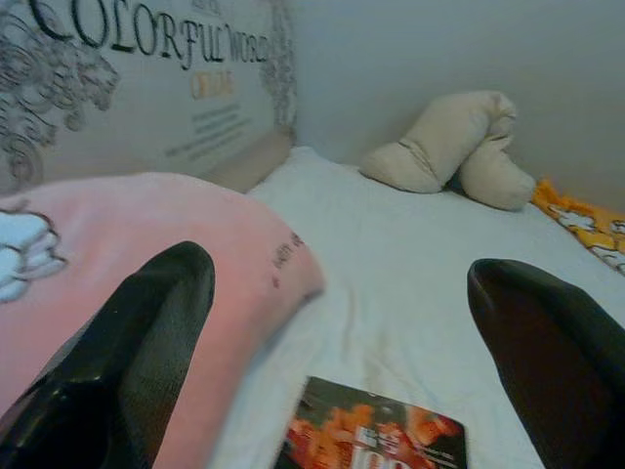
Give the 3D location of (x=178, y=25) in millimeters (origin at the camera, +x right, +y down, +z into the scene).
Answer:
(-198, -307, 584)

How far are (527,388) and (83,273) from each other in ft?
0.852

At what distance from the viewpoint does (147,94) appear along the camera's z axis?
1.705 ft

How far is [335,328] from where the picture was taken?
0.486 m

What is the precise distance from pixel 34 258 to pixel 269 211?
0.835 ft

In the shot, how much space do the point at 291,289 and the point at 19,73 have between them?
31.1 centimetres

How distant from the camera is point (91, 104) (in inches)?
16.65

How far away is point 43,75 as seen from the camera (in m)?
0.362

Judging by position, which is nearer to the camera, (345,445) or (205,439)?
(205,439)

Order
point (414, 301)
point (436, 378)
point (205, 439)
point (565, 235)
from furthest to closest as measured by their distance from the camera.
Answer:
point (565, 235)
point (414, 301)
point (436, 378)
point (205, 439)

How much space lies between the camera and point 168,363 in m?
0.074

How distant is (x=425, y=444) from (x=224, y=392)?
181mm

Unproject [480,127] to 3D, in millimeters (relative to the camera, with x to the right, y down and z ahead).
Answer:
(465, -293, 1092)

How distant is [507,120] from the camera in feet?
3.560

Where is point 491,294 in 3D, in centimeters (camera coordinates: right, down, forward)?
(4.2, 1.4, 9.4)

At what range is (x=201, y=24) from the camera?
65.8cm

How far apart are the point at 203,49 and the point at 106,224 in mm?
484

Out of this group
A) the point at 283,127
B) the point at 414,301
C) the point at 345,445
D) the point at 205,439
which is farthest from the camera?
the point at 283,127

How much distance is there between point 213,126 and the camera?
73.3 cm

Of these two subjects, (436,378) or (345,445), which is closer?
(345,445)

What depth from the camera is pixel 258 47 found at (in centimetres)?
93.6

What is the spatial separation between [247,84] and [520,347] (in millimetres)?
905

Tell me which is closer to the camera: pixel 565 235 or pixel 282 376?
pixel 282 376
